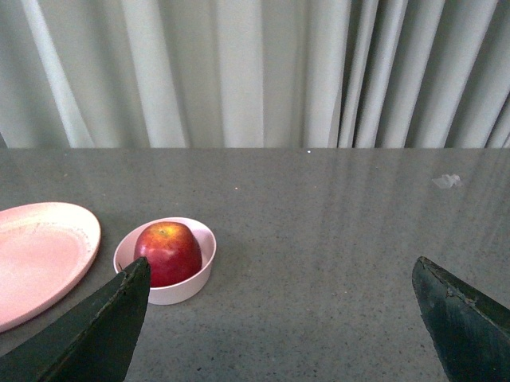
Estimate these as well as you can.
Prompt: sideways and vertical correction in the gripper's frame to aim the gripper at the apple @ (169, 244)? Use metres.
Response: left by 0.104, down by 0.154

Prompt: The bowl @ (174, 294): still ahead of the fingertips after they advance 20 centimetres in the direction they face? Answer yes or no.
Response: no

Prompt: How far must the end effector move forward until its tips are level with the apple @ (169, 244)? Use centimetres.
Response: 20.0

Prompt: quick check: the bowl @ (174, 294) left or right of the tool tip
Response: left

